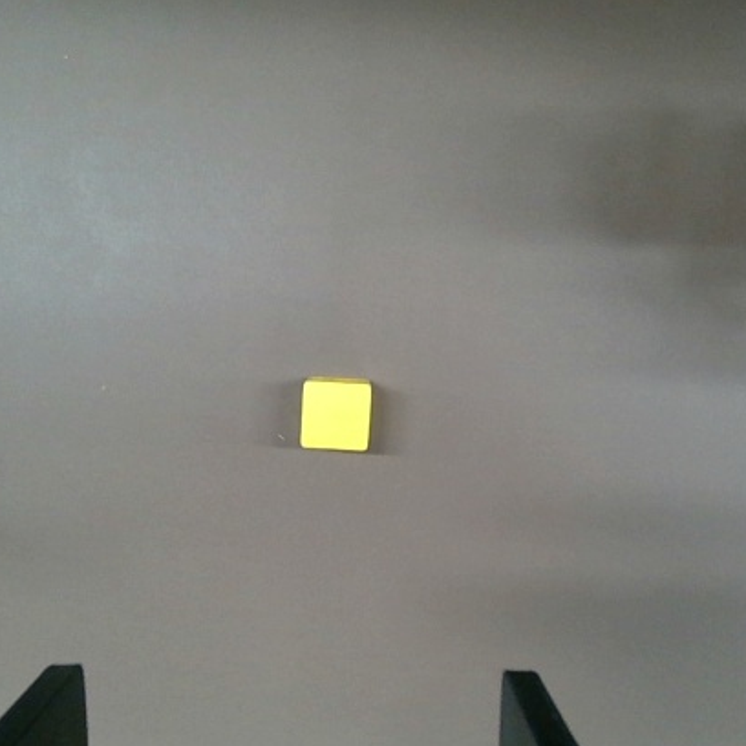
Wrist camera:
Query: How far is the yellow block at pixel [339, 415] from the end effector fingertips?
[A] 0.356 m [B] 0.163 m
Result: [A]
